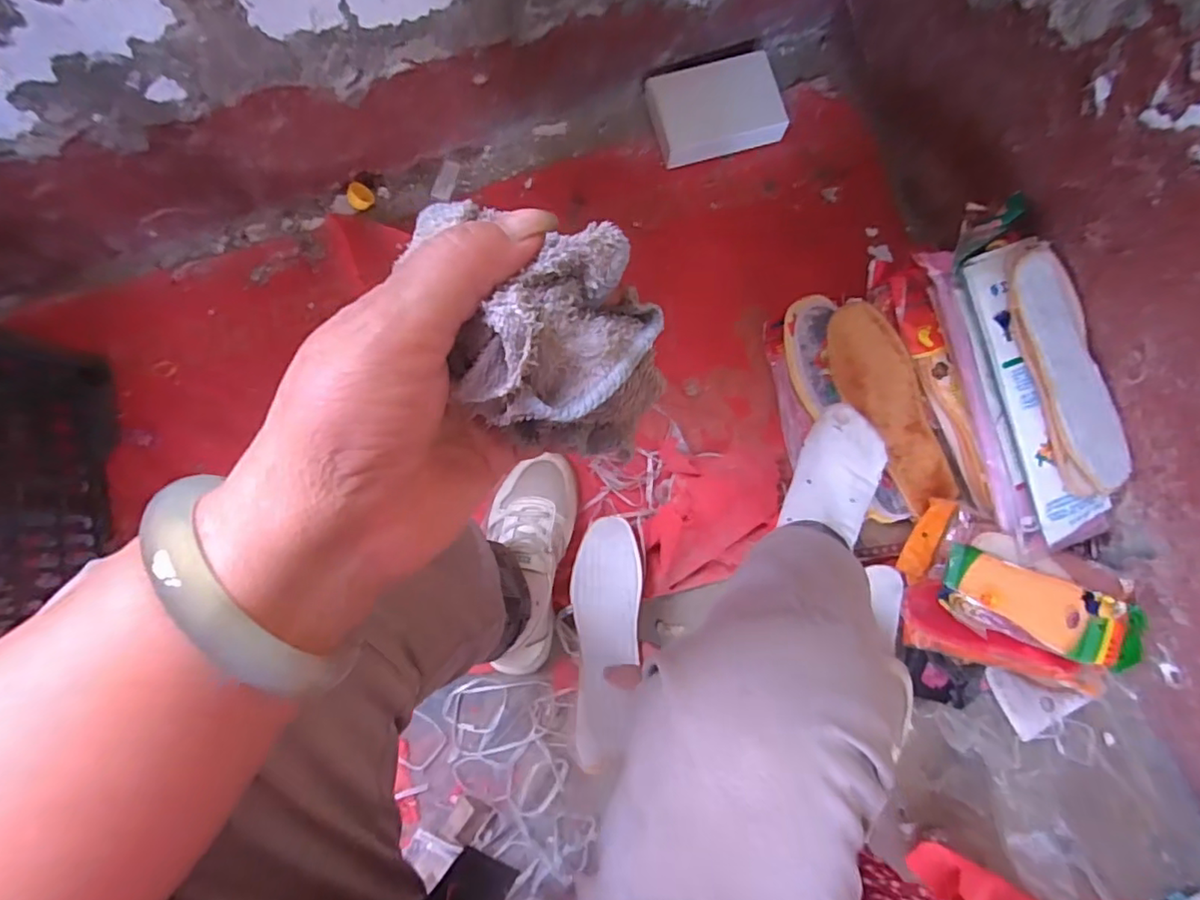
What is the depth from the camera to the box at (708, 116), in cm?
74.0
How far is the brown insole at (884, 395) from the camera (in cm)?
63.3
